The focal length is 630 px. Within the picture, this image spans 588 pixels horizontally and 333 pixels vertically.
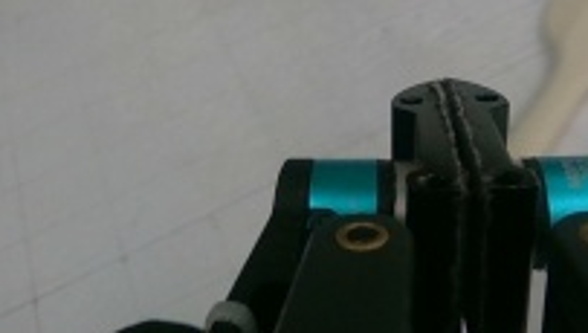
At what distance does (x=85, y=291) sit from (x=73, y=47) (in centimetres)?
9.7

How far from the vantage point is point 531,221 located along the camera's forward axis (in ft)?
0.228

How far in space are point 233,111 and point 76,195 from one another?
5.0 centimetres

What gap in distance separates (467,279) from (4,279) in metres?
0.143

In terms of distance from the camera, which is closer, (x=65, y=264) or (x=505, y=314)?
(x=505, y=314)

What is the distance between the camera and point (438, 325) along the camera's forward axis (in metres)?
0.075

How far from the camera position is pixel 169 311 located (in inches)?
6.36

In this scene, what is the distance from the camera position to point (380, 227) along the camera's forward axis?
67mm

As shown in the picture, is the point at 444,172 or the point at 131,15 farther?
the point at 131,15

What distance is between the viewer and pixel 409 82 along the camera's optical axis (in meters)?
0.183

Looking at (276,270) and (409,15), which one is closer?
(276,270)

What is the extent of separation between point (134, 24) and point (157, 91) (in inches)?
1.45

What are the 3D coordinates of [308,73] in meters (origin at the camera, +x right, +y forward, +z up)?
(0.005, 0.195, 0.029)

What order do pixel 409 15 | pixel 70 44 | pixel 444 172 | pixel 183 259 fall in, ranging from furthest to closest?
pixel 70 44 > pixel 409 15 > pixel 183 259 > pixel 444 172

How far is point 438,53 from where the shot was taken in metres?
0.187

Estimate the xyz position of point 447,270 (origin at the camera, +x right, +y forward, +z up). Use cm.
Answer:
(1.8, 7.3, -1.2)

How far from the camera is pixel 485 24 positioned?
0.189 m

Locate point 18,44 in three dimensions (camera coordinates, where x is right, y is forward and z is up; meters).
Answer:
(-0.097, 0.237, 0.044)

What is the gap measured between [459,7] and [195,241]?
4.27 inches

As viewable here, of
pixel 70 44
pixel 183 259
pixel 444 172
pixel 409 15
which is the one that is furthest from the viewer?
pixel 70 44

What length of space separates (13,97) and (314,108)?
105mm

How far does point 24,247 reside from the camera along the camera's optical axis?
0.184m

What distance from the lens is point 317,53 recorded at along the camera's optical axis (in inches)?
7.84
